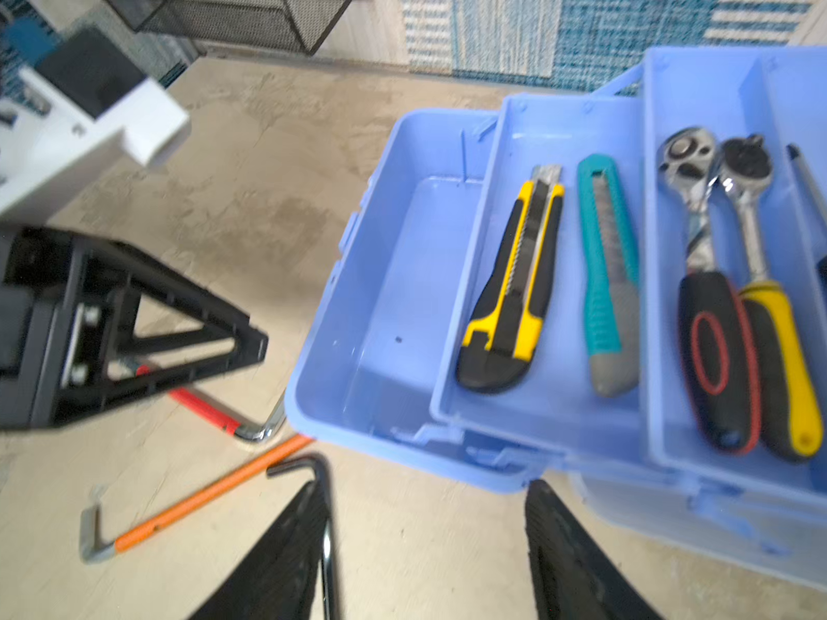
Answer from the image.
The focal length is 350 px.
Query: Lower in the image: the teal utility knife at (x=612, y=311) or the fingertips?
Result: The fingertips
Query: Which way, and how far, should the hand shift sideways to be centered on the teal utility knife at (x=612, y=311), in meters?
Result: 0.102 m right
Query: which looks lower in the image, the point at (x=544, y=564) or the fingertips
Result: The point at (x=544, y=564)
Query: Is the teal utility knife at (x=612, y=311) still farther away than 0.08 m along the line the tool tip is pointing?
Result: Yes
